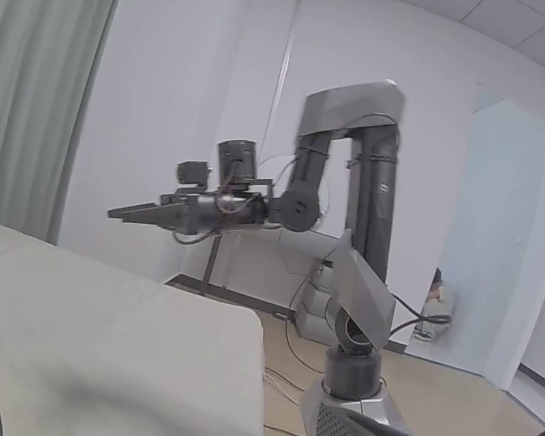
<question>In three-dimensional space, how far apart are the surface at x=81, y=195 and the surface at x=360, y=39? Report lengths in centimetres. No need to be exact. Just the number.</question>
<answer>266</answer>
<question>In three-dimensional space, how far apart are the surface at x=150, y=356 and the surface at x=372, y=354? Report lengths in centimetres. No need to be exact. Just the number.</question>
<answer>44</answer>
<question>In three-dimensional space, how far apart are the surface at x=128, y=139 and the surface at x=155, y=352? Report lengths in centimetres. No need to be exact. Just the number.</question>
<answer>174</answer>
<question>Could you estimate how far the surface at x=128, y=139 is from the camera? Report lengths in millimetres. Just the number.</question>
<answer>2047</answer>
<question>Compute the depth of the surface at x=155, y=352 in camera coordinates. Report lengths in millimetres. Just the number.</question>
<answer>671</answer>
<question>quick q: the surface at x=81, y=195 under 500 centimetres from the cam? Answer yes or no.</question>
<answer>Yes</answer>
